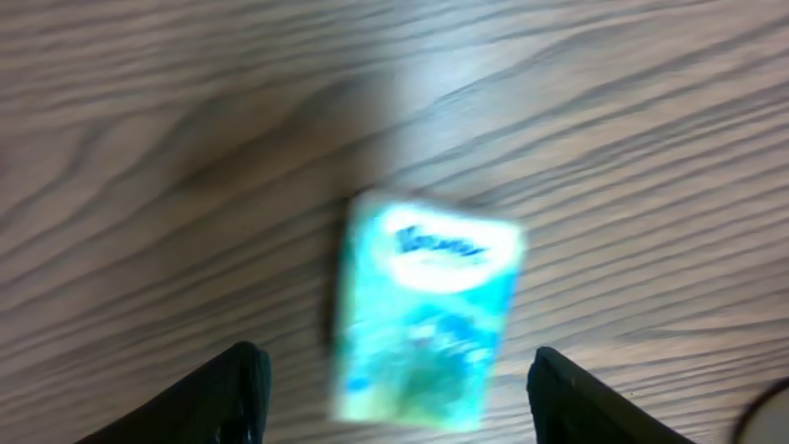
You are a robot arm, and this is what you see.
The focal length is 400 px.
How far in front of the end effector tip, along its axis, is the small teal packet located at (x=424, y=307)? roughly 0.028 metres
